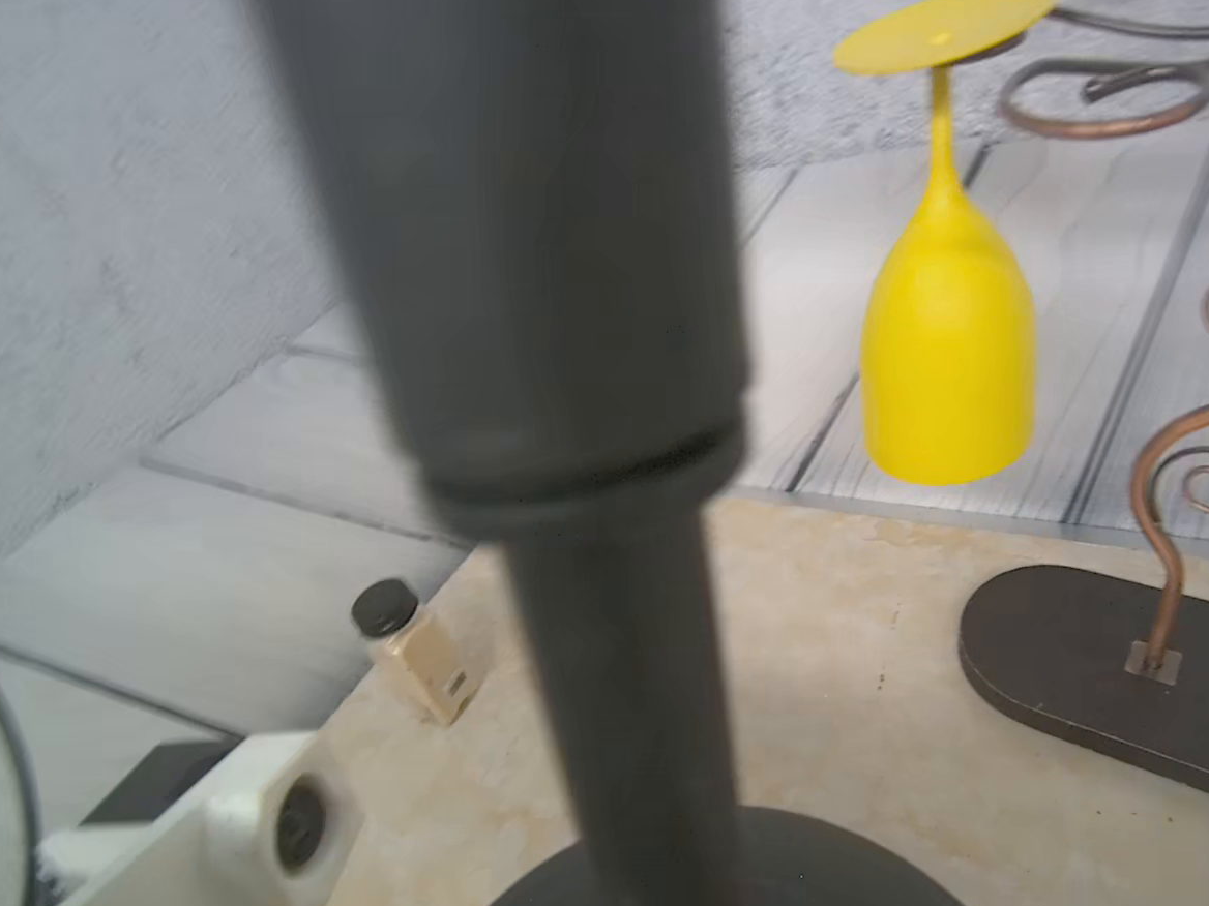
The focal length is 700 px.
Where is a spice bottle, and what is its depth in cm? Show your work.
Position in the image: (412, 646)
Edge pixels: (363, 591), (464, 708)
Span in the image = √((464 - 363)² + (708 - 591)²) = 155 px
Real span ≈ 11.0 cm
Depth = focal length · real span / span in the image = 700 · 11.0 / 155 = 49.7 cm
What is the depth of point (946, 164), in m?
0.277
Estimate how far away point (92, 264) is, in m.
0.405
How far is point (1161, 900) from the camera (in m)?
0.343
